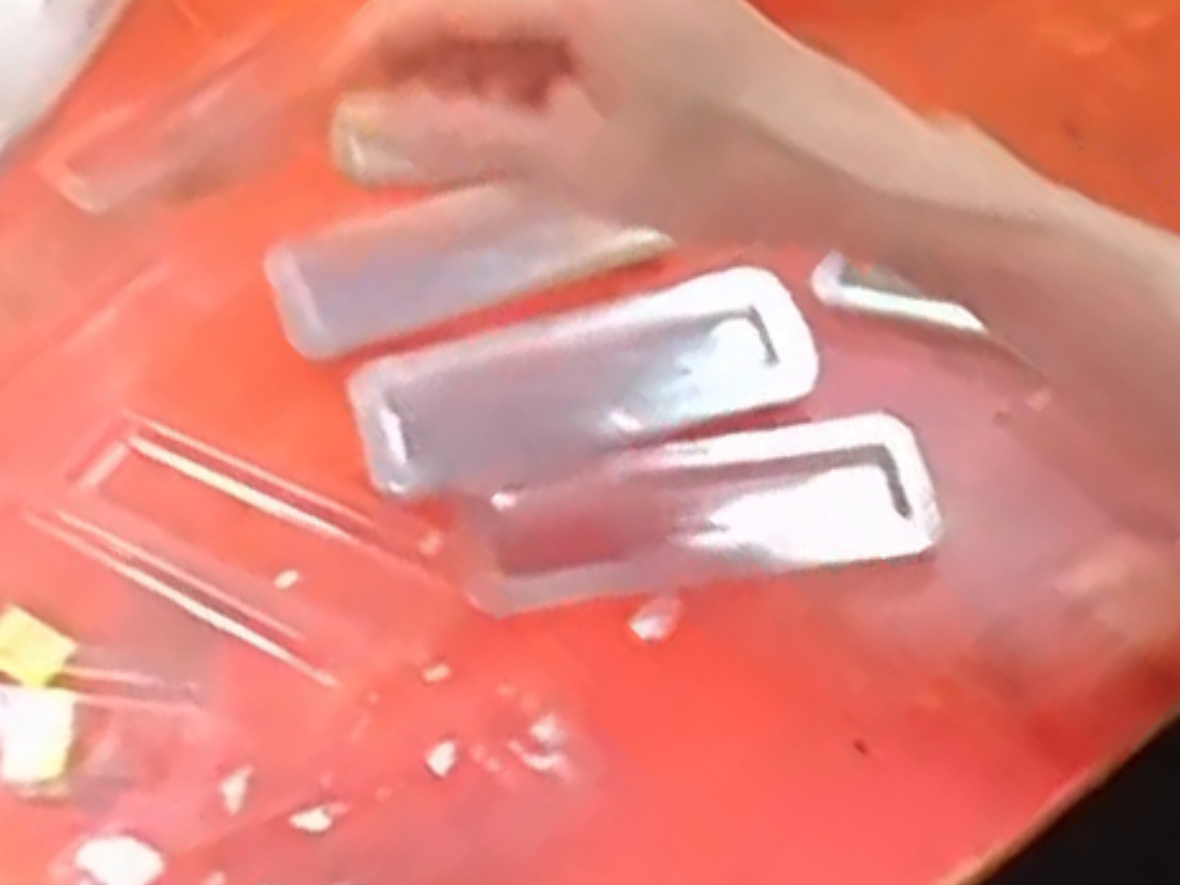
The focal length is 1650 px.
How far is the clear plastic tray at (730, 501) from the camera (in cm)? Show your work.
Endpoints: (463, 546), (931, 480)
Actual size ≈ 14.0 cm
Size in pixels = √((931 - 463)² + (546 - 480)²) = 473 px
Depth = focal length · actual size / size in pixels = 1650 · 14.0 / 473 = 48.8 cm
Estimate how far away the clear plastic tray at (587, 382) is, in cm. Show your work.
Endpoints: (359, 441), (808, 326)
Actual size ≈ 14.3 cm
Size in pixels = √((808 - 359)² + (441 - 326)²) = 463 px
Depth = focal length · actual size / size in pixels = 1650 · 14.3 / 463 = 51.0 cm
